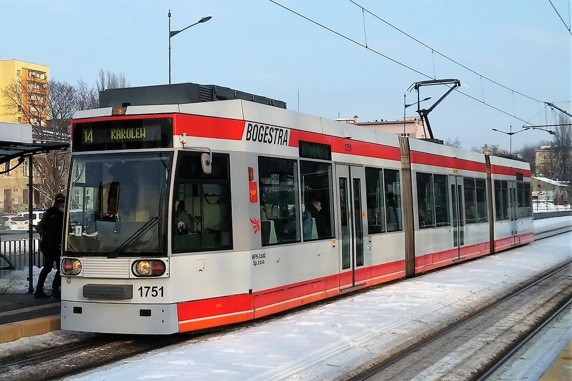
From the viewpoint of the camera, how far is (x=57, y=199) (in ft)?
37.1

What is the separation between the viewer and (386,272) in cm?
1395

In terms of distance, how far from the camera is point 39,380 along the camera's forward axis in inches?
265

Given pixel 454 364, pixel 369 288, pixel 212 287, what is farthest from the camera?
pixel 369 288

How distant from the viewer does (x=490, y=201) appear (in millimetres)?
21484

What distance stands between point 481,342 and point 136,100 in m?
5.95

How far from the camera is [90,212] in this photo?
337 inches

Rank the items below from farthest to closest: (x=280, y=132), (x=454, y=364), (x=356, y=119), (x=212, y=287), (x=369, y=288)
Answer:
(x=356, y=119) > (x=369, y=288) > (x=280, y=132) > (x=212, y=287) > (x=454, y=364)

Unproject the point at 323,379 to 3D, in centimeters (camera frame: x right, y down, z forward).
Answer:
(38, 194, 662)

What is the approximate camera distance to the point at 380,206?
13.7 metres

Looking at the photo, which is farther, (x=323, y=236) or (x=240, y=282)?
(x=323, y=236)

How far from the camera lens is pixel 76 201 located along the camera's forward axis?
8742 millimetres

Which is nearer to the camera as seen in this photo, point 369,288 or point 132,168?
point 132,168

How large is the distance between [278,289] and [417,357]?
2770 millimetres

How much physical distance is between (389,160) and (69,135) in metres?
21.1

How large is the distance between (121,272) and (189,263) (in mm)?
854

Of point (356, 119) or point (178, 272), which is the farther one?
point (356, 119)

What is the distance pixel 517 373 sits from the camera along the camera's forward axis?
23.2ft

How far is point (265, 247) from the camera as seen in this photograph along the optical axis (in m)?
9.65

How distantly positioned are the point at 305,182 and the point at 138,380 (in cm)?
522

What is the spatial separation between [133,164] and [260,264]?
93.2 inches

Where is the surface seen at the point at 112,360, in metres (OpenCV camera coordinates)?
(-2.05, 2.00, 7.65)

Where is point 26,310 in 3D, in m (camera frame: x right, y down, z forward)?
(-4.03, 1.87, 10.05)
